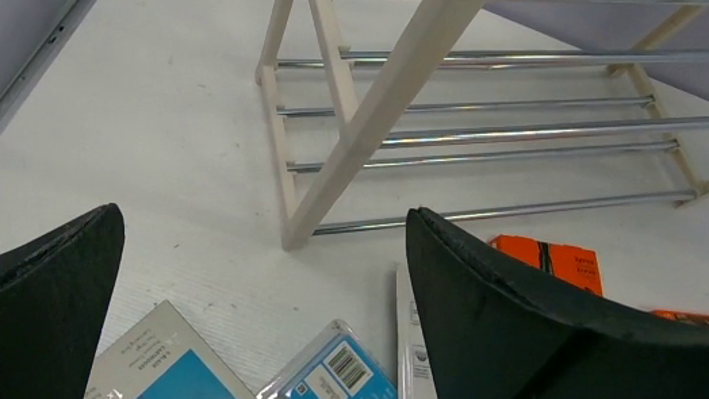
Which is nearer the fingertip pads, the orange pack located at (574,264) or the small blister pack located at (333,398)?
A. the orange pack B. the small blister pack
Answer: B.
